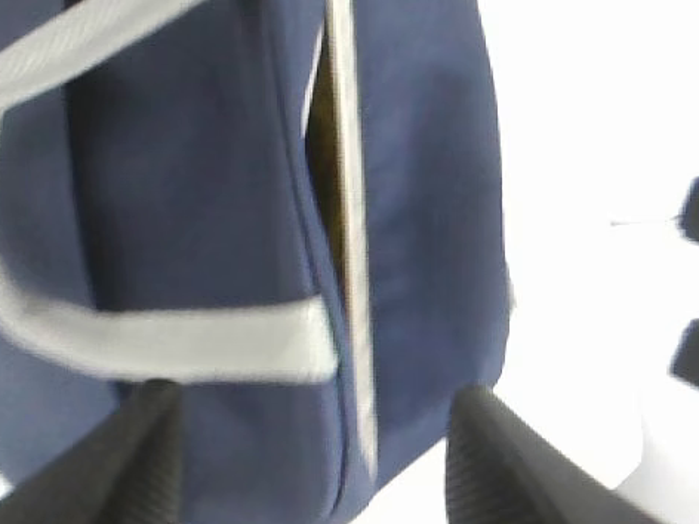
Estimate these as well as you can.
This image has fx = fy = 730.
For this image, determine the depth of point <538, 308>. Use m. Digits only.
0.648
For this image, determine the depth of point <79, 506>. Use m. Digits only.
0.076
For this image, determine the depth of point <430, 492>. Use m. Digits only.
0.529
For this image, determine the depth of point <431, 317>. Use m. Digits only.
0.252
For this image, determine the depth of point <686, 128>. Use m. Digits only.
0.775
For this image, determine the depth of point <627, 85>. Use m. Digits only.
0.795
